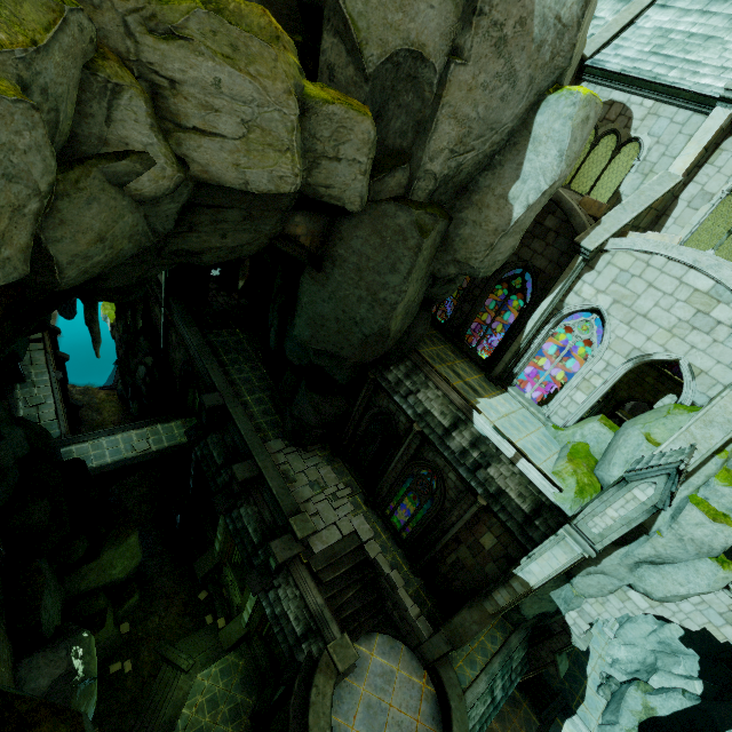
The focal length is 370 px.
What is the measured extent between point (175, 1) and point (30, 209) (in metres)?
4.92

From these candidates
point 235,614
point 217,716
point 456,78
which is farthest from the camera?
point 235,614

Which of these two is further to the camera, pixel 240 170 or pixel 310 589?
pixel 310 589

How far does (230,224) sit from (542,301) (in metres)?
11.2

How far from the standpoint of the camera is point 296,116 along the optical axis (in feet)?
24.9

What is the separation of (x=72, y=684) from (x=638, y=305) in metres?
22.7

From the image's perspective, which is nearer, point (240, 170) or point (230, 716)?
point (240, 170)

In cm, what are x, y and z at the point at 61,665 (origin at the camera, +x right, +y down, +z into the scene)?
(-1007, 988, 1209)

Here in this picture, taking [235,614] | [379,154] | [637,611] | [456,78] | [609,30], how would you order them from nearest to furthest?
[456,78] < [379,154] < [637,611] < [609,30] < [235,614]

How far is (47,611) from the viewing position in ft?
41.7

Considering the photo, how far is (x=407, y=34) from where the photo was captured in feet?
28.7

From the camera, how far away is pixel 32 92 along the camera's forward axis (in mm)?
4508

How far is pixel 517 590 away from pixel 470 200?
40.8ft

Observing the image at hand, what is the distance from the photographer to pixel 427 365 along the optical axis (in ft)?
51.4

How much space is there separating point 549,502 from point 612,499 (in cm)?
320

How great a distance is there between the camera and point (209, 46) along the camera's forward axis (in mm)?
6555

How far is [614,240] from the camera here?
12.2 m

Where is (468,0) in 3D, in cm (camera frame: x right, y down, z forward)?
(238, -849, 850)

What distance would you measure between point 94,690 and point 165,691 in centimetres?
508

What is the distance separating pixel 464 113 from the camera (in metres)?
9.41

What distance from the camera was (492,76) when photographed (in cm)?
898

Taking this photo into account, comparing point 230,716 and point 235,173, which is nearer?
point 235,173

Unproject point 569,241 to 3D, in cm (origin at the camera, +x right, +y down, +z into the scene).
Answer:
(738, -451, 1331)
